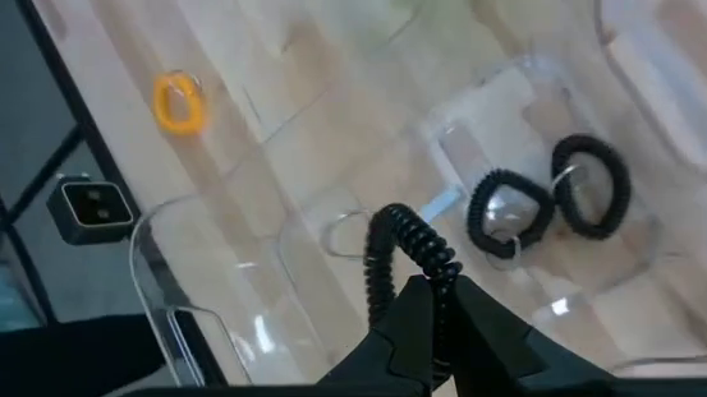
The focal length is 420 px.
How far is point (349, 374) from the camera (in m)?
0.059
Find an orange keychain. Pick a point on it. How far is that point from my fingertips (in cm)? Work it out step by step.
Where the fingertips would meet: pixel (447, 297), depth ~ 10.9 cm
Orange keychain: pixel (177, 82), depth ~ 33.4 cm
Ahead = object depth - fingertip depth = 33.4 - 10.9 = 22.5 cm
Right of the fingertips ~ -19.7 cm
Down from the fingertips ~ -13.6 cm
Straight-line distance = sqrt(ahead**2 + right**2 + down**2) = sqrt(22.5**2 + (-19.7)**2 + (-13.6)**2) = 32.9 cm
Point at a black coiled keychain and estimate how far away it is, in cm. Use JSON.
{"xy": [399, 229], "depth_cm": 11.5}
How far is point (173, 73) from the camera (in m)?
0.337
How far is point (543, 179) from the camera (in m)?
0.242
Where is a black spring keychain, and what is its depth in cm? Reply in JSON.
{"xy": [578, 144], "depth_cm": 22.6}
